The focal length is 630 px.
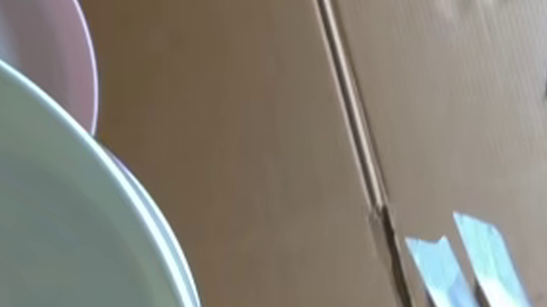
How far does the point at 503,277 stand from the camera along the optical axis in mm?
837

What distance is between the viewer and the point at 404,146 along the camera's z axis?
802 mm

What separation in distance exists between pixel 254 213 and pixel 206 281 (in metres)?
0.103

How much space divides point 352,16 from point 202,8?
0.606ft

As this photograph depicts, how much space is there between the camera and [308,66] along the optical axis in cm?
77.6

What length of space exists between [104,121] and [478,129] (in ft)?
1.537

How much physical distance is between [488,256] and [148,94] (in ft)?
1.566

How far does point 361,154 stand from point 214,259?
22.6cm

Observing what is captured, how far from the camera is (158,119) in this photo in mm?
755

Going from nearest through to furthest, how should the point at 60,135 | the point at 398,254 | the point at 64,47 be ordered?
the point at 60,135 < the point at 64,47 < the point at 398,254

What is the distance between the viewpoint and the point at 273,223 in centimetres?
78.4

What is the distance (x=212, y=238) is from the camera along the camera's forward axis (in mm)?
775

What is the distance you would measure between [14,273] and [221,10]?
665mm

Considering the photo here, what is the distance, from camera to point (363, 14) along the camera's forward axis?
0.783 meters

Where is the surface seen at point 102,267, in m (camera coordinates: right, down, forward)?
(-0.033, 0.022, 0.118)

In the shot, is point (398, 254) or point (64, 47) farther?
point (398, 254)

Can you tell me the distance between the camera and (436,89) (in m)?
0.804

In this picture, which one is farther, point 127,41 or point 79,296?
point 127,41

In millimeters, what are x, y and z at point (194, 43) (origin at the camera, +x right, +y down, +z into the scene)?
(-97, -135, 754)

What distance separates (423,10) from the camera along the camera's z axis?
79.5cm

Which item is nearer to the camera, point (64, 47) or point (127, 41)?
point (64, 47)

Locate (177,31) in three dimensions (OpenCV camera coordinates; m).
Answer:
(-0.118, -0.148, 0.750)

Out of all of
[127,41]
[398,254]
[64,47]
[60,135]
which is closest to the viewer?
[60,135]
